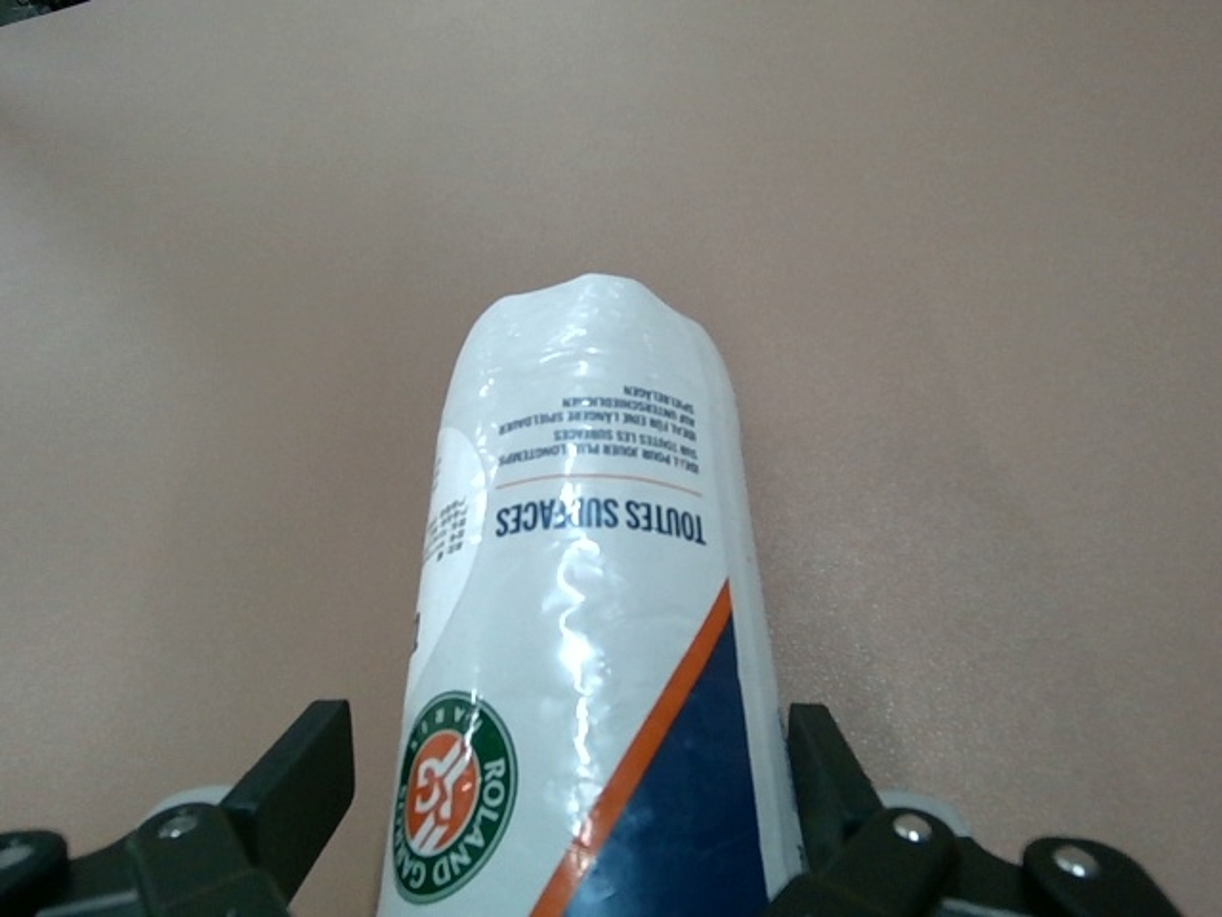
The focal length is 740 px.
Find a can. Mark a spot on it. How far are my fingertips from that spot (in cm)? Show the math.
Where the fingertips would meet: at (570, 746), depth ≈ 16.4 cm
Can: at (592, 749), depth ≈ 11.6 cm
Forward = object depth - fingertip depth = 11.6 - 16.4 = -4.8 cm
Right of the fingertips ≈ 0.7 cm
Down from the fingertips ≈ -1.8 cm
Total distance = √(forward² + right² + down²) = √((-4.8)² + 0.7² + (-1.8)²) = 5.2 cm
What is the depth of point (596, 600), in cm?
12.8
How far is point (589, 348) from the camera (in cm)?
15.8
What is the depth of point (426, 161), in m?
0.338
